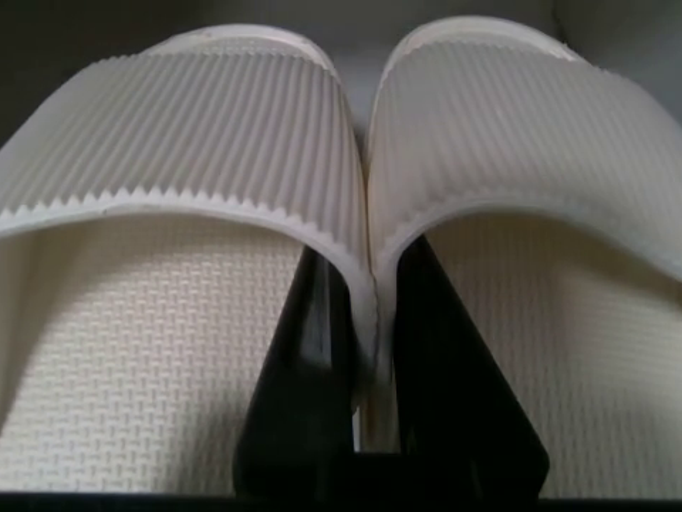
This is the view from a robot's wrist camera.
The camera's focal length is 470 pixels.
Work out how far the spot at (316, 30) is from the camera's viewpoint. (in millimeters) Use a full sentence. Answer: Along the camera's viewing axis, the spot at (316, 30) is 282 mm out.
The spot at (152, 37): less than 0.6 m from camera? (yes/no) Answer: Yes
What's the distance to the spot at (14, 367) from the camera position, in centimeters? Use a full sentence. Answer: The distance from the camera to the spot at (14, 367) is 11.8 cm.
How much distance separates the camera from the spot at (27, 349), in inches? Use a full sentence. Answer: Relative to the camera, the spot at (27, 349) sits at a depth of 4.6 in.
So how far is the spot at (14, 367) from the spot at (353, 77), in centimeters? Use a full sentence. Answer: The spot at (353, 77) lies at a distance from the spot at (14, 367) of about 20.9 cm.
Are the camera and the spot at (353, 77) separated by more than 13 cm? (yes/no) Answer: Yes
